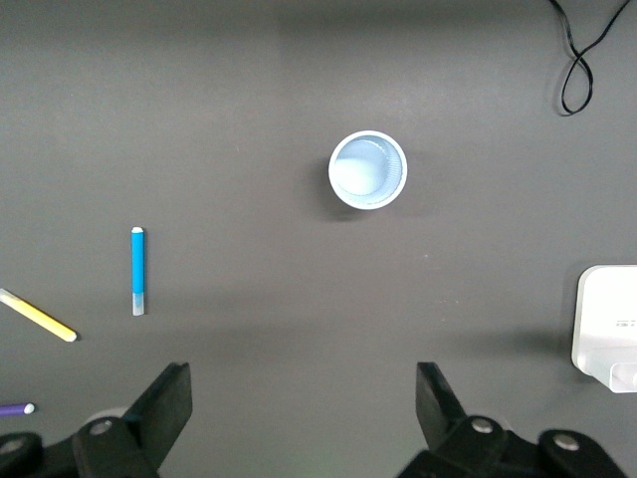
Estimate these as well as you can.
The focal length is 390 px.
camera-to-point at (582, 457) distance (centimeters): 9.0
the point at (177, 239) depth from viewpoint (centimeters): 56.1
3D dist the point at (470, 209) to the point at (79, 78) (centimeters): 57.3
